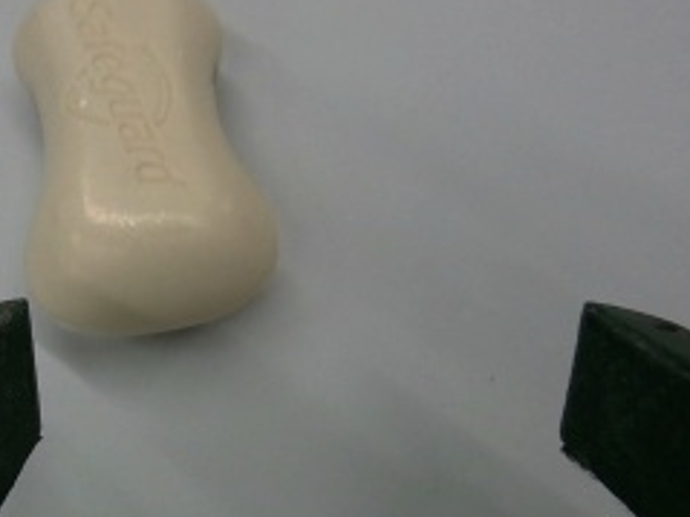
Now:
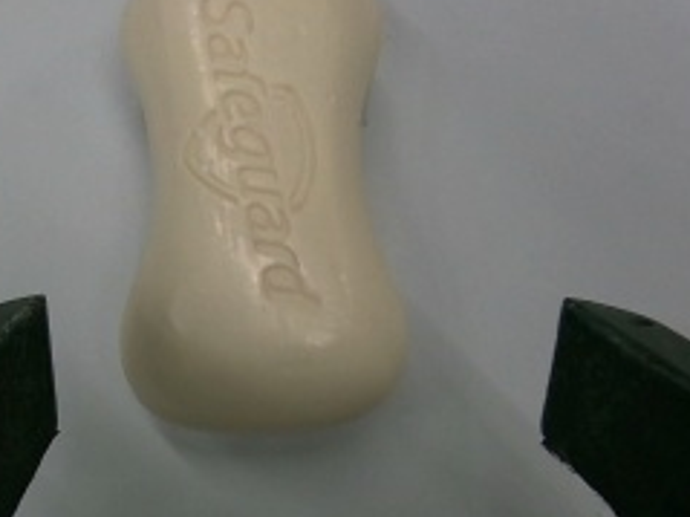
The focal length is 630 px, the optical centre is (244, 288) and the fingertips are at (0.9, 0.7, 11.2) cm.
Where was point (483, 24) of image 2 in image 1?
[311, 36]
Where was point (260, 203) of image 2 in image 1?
[128, 123]
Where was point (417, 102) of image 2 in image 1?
[267, 93]
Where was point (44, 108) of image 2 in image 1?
out of view
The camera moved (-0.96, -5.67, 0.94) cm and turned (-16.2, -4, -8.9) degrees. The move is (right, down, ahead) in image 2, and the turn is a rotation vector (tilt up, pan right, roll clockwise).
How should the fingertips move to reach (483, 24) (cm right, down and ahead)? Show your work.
Match in image 1: (311, 36)
Lens distortion: small
Corrected for the turn = (311, 36) rotated by (16.2, 4, 8.9) degrees = (433, -188)
Parallax in y = -188 - 24 = -212 px
Pixels from centre = -188 - 288 = -476 px
Depth = (focal length * move down - pixels from centre * move ahead) / parallax = (630 * (-5.67) - (-476) * 0.94) / (-212) = (-3572.1 - (-447.44)) / (-212) = -3124.66 / (-212) = 14.7 cm
Right of the camera = (x - centre x) * depth / focal length = (483 - 244) * 14.7 / 630 = 5.6 cm
Down from the camera = (y - centre y) * depth / focal length = (24 - 288) * 14.7 / 630 = -6.2 cm
Offset = (right, down, depth) - fingertips = (5.6, -6.2, 14.7) - (0.9, 0.7, 11.2) = (4.7, -6.9, 3.5) cm
Between the fingers? no
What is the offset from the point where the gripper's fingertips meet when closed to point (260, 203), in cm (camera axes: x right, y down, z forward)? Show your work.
Match in image 1: (128, 123)
Lens distortion: small
Corrected for the turn = (128, 123) rotated by (16.2, 4, 8.9) degrees = (206, -101)
Parallax in y = -101 - 203 = -304 px
Pixels from centre = -101 - 288 = -389 px
Depth = (focal length * move down - pixels from centre * move ahead) / parallax = (630 * (-5.67) - (-389) * 0.94) / (-304) = (-3572.1 - (-365.66)) / (-304) = -3206.44 / (-304) = 10.5 cm
Right of the camera = (x - centre x) * depth / focal length = (260 - 244) * 10.5 / 630 = 0.3 cm
Down from the camera = (y - centre y) * depth / focal length = (203 - 288) * 10.5 / 630 = -1.4 cm
Offset = (right, down, depth) - fingertips = (0.3, -1.4, 10.5) - (0.9, 0.7, 11.2) = (-0.6, -2.1, -0.7) cm
Between the fingers? no
